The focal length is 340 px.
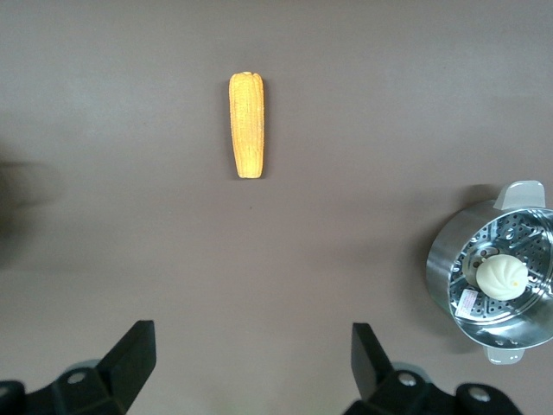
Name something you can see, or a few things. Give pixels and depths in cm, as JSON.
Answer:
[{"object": "corn", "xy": [246, 125], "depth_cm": 48.6}]

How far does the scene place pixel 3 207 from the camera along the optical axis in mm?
540

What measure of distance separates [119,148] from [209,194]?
158 mm

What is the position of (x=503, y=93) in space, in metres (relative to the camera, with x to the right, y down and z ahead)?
(0.361, -0.185, 0.532)

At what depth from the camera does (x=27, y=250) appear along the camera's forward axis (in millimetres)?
556

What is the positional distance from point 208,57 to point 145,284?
15.25 inches

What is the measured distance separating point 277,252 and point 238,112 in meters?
0.240

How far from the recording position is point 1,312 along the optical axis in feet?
1.896

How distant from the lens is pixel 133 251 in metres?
0.564

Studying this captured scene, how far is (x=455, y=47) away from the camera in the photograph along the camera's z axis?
20.28 inches

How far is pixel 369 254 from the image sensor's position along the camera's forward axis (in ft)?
1.904

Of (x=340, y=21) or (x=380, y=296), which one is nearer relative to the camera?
(x=340, y=21)

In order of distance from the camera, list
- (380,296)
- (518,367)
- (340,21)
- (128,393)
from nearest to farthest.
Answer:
(128,393) → (340,21) → (380,296) → (518,367)

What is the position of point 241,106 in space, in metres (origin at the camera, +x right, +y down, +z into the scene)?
(-0.053, -0.146, 0.479)

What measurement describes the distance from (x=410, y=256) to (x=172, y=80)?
489mm

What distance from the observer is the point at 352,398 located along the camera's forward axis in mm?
640

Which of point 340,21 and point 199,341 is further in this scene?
point 199,341

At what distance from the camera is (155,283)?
1.894ft
